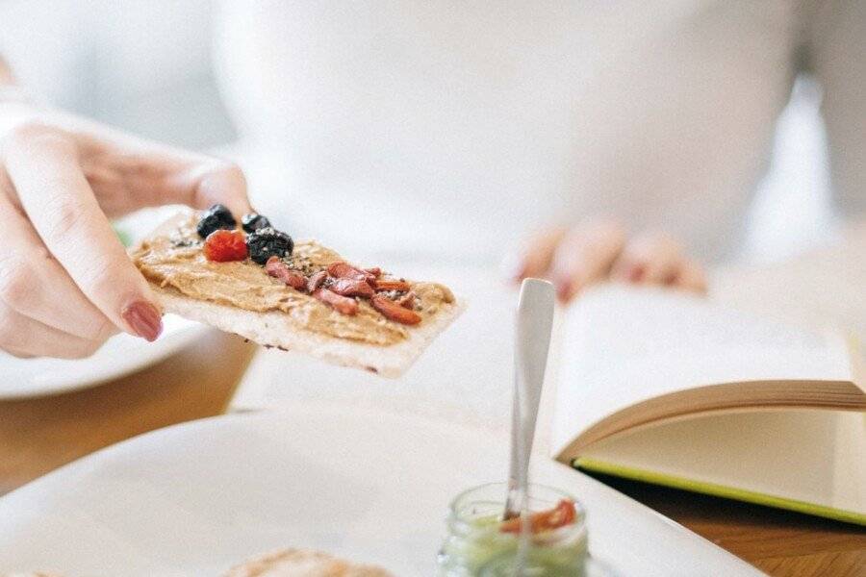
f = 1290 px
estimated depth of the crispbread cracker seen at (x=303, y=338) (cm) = 48.1
